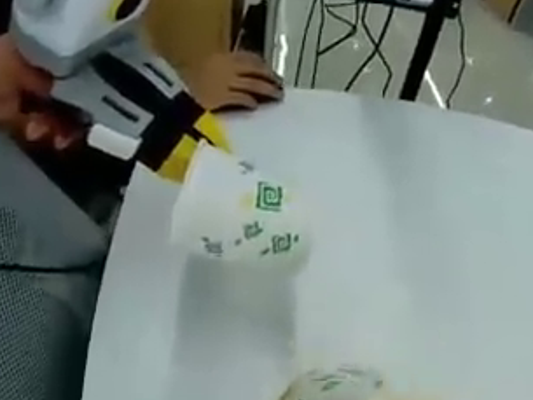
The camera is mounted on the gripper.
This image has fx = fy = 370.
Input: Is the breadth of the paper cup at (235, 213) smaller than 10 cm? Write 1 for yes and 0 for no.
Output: 1
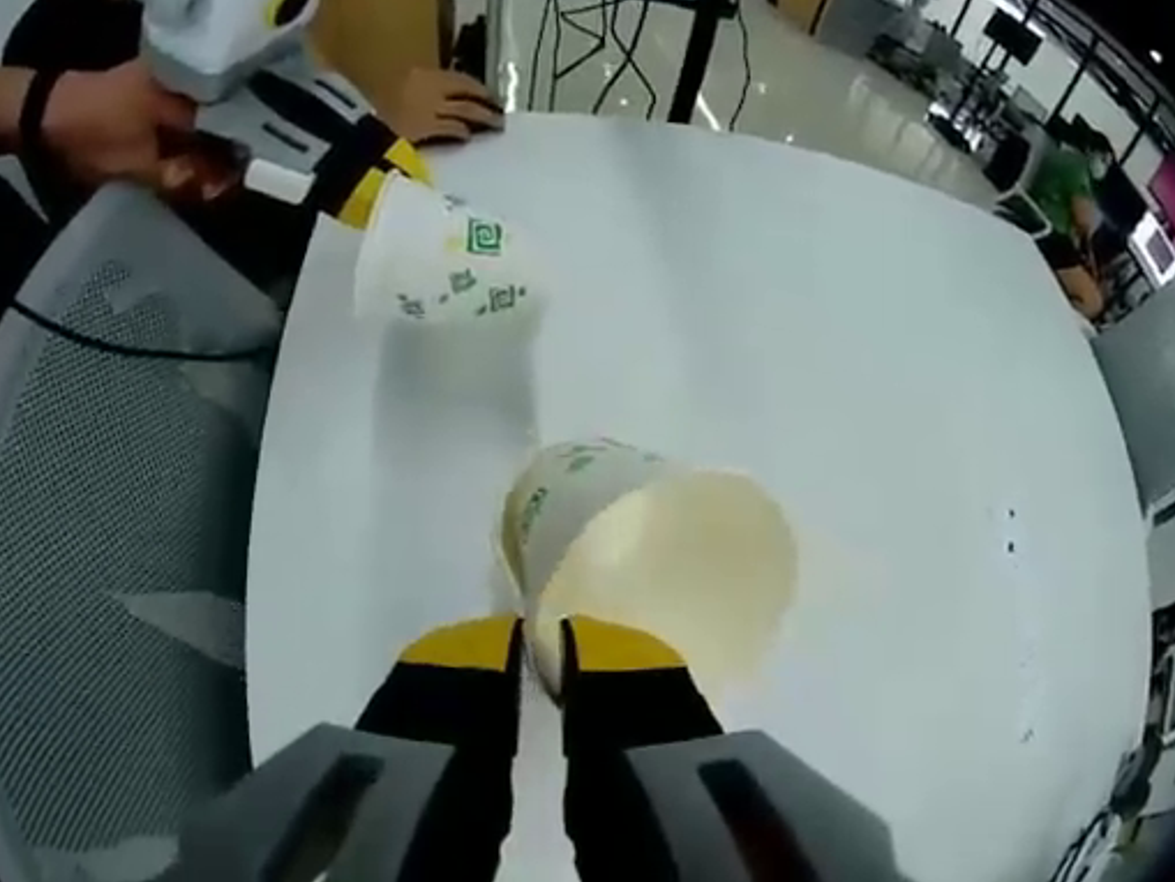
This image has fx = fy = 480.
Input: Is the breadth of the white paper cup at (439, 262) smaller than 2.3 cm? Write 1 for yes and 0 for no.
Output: 0
